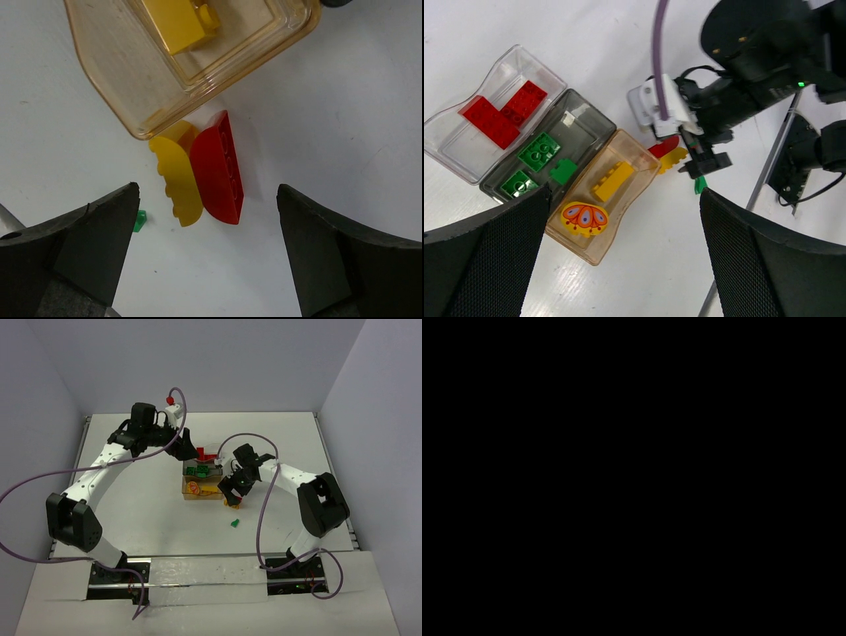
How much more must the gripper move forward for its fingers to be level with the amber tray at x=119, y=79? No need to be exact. 14 mm.
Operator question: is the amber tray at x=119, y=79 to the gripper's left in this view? Yes.
